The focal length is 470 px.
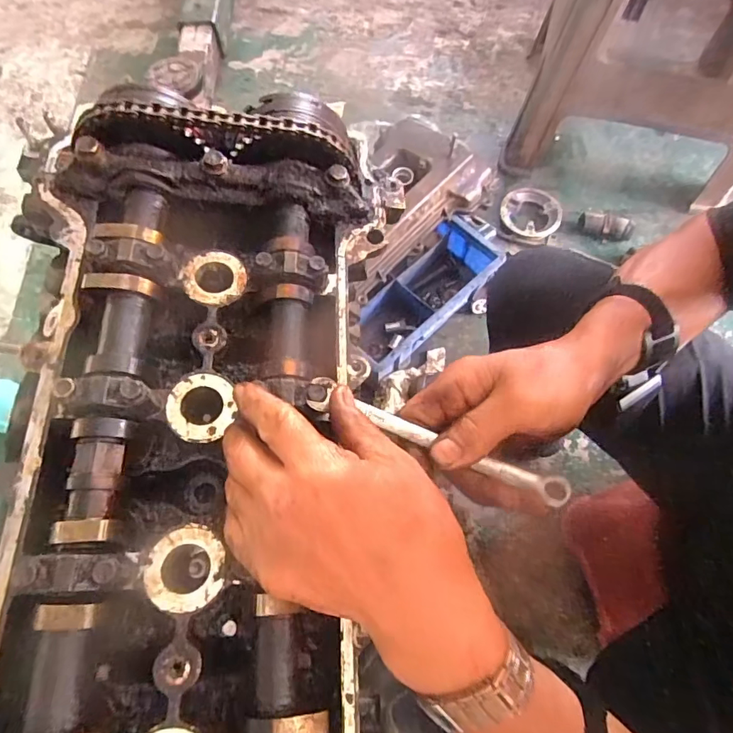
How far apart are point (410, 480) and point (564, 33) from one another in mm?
888

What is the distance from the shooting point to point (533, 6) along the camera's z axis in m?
1.213

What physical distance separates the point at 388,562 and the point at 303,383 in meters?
0.114

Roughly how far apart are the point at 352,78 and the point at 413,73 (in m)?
0.145

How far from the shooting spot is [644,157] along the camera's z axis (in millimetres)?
1063

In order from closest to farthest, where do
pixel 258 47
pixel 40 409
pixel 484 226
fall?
pixel 40 409 → pixel 484 226 → pixel 258 47

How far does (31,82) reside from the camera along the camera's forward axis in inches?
46.62

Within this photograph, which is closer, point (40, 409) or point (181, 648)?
point (181, 648)

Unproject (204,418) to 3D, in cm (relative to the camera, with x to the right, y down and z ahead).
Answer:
(-9.4, 3.0, 27.4)

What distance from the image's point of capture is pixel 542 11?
1.208 m

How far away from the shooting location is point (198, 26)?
1052mm

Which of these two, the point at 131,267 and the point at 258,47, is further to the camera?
the point at 258,47

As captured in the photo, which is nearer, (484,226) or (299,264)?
(299,264)

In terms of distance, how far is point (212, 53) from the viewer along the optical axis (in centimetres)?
103.4

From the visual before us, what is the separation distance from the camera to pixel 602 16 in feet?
2.510

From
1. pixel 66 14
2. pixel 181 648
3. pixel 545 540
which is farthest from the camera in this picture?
pixel 66 14

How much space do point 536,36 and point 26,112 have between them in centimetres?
125.8

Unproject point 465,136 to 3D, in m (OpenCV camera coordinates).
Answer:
(0.220, -0.512, 1.053)

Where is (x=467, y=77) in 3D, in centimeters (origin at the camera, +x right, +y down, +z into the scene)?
(23.5, -67.2, 110.3)

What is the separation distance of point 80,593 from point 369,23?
1387 millimetres

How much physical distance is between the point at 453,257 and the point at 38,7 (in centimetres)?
139.8

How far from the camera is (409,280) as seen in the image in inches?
34.40

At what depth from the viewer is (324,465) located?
20.4 cm
